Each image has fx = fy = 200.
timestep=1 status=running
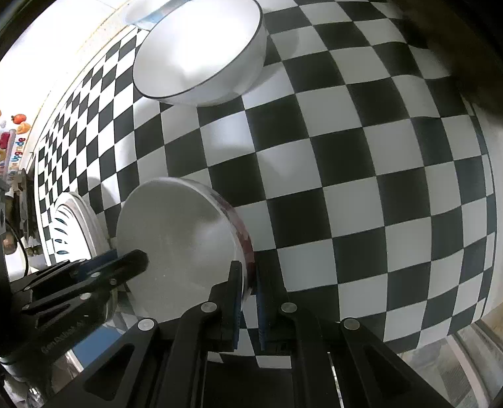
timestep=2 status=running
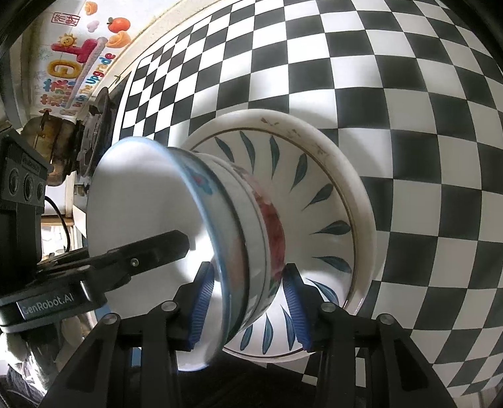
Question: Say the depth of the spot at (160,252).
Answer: Roughly 11.1 centimeters.

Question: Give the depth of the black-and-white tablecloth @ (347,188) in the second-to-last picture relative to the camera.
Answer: Roughly 13.3 centimeters.

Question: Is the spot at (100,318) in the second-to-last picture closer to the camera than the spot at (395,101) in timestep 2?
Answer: Yes.

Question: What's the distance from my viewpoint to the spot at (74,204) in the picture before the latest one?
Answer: Roughly 18.1 centimeters.

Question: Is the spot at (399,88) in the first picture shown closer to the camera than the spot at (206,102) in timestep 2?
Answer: Yes.

